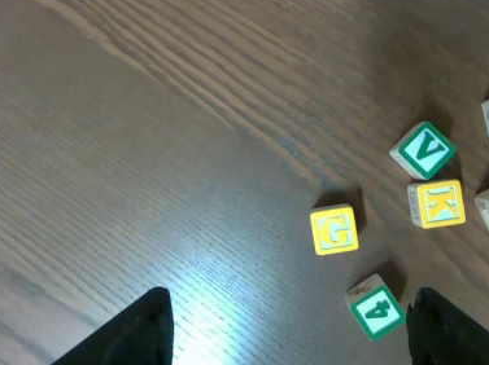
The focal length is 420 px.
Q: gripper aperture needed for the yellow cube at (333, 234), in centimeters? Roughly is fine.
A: 3
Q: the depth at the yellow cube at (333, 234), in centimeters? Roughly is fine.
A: 29
